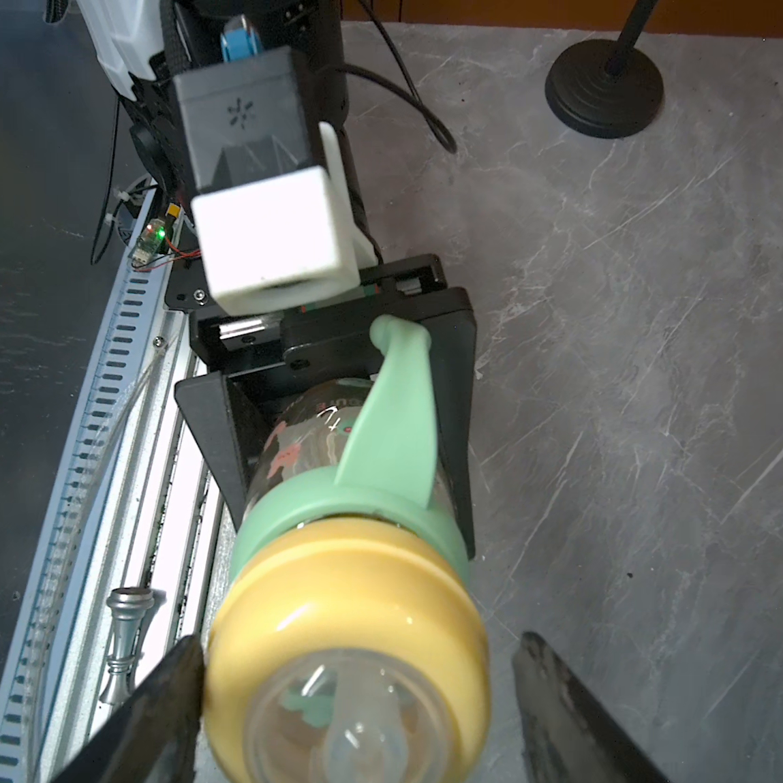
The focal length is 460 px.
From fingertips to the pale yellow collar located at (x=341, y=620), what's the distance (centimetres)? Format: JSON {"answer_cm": 2.2}
